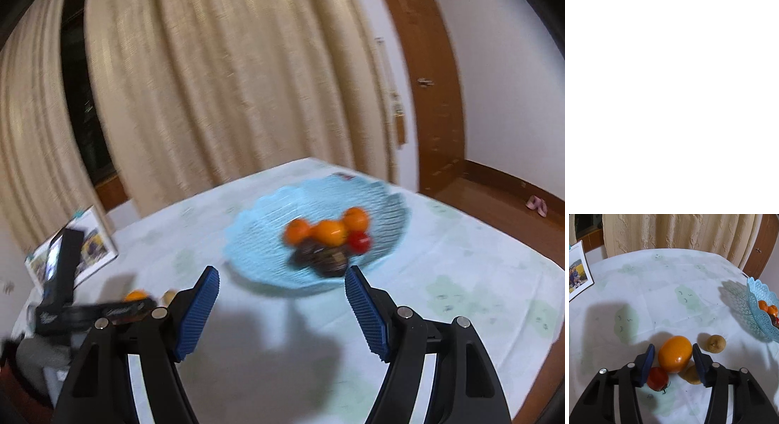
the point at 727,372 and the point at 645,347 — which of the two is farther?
the point at 645,347

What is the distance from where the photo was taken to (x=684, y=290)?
0.200 meters

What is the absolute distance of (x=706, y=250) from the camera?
2.010ft

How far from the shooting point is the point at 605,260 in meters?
0.228

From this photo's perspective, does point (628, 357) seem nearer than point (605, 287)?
Yes

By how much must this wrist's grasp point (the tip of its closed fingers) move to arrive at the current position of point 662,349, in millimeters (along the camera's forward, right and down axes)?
(-27, -12, -5)

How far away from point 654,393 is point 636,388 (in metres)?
0.023

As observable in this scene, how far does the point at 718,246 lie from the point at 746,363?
820mm

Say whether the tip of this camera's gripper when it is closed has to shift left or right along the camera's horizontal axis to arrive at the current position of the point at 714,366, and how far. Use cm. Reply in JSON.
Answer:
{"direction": "right", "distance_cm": 3.4}

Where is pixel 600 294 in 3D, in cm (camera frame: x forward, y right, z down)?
(17.3, -16.4, -5.7)

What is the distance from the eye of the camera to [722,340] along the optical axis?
0.391 feet

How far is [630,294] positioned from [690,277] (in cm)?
15.0

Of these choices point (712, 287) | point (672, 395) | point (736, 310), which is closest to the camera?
point (672, 395)

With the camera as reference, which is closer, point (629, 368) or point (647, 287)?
point (629, 368)

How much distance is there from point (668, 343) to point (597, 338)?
11.5cm

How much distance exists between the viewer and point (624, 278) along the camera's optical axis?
0.685ft

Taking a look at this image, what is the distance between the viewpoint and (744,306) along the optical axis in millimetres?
200

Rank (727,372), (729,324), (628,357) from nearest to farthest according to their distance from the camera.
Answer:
1. (727,372)
2. (628,357)
3. (729,324)

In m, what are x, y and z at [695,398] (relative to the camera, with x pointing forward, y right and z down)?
(0.091, 0.026, 0.098)

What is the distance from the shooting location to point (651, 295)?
18.0 centimetres

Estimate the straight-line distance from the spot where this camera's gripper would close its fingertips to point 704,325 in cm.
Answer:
6.2

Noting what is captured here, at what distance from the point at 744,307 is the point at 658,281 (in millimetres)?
216

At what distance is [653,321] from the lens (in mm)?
149

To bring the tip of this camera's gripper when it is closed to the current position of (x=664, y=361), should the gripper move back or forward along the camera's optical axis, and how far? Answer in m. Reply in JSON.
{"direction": "back", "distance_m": 0.036}

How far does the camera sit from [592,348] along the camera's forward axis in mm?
109

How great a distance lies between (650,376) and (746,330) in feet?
0.607

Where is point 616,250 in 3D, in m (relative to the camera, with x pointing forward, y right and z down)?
(0.382, -0.313, -0.379)
